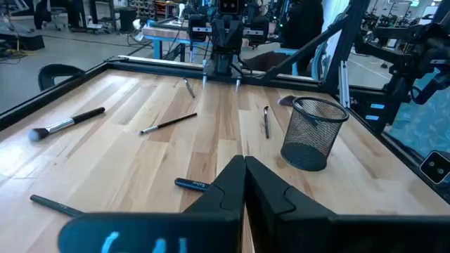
**Question:** Give the along-axis distance from the fingertip plane to the makeup brush @ (38,133). Give it in centimetres. Answer in a sentence.
**Answer:** The fingertips would draw even with the makeup brush @ (38,133) after a forward move of 24.0 centimetres.

**Question:** Teleop check — nudging the hand 12 centimetres forward, would it still be short of the silver ferrule @ (66,123)? Answer yes or no.
**Answer:** yes

**Question:** L/R offset to the makeup brush @ (38,133) from the tips in centimetres? Answer in a sentence.
**Answer:** The lateral move that lines the hand up with the makeup brush @ (38,133) is 31.3 centimetres to the left.

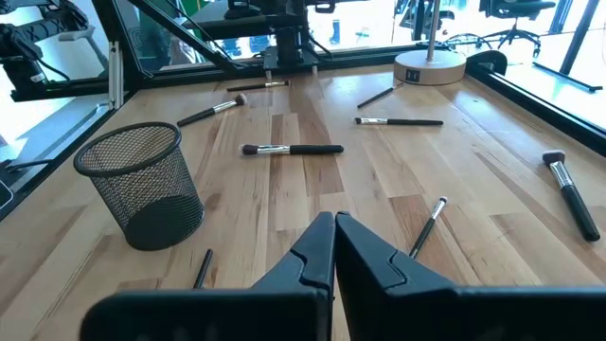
**Question:** Give the along-axis distance from the fingertip plane to the slim black-handled makeup brush @ (554,156). Give it in centimetres. Answer in a sentence.
**Answer:** The fingertips would draw even with the slim black-handled makeup brush @ (554,156) after a forward move of 24.1 centimetres.

**Question:** Teleop check — nudging the hand 50 centimetres forward, would it still be short of the silver-ferruled makeup brush @ (249,150)? Answer yes or no.
**Answer:** no

**Question:** L/R offset to the slim black-handled makeup brush @ (554,156) from the tips in centimetres? Answer in a sentence.
**Answer:** The lateral move that lines the hand up with the slim black-handled makeup brush @ (554,156) is 27.3 centimetres to the right.

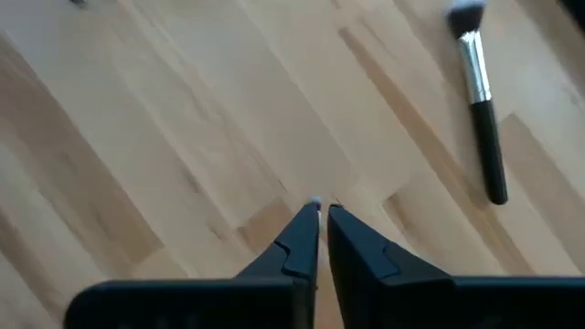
**Question:** Give the along-axis distance from the fingertip plane to the silver ferrule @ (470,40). Give it in centimetres. Answer in a sentence.
**Answer:** The fingertips would draw even with the silver ferrule after a forward move of 11.0 centimetres.

**Question:** L/R offset to the slim makeup brush @ (488,145) from the tips in centimetres? Answer in a sentence.
**Answer:** The lateral move that lines the hand up with the slim makeup brush @ (488,145) is 11.4 centimetres to the right.

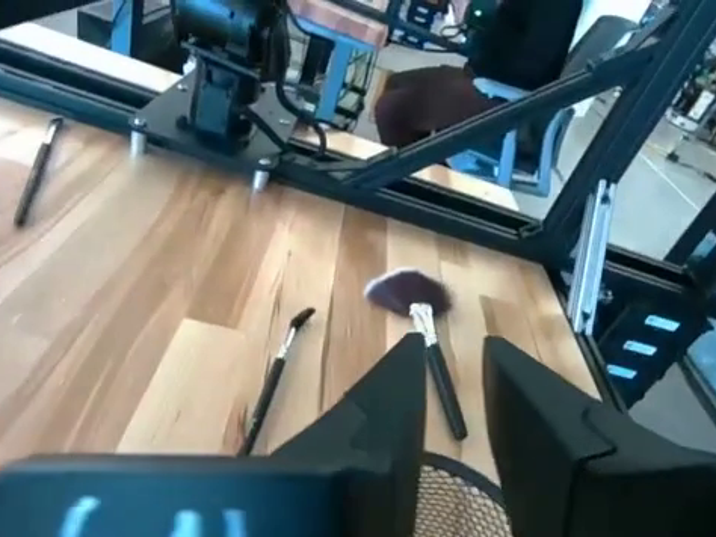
**Question:** Give the along-axis distance from the fingertip plane to the dark-handled brush @ (272,379). Give it in centimetres. Answer in a sentence.
**Answer:** The fingertips would draw even with the dark-handled brush @ (272,379) after a forward move of 15.2 centimetres.

**Question:** L/R offset to the dark-handled brush @ (272,379) from the tips in centimetres? Answer in a sentence.
**Answer:** The lateral move that lines the hand up with the dark-handled brush @ (272,379) is 9.6 centimetres to the left.

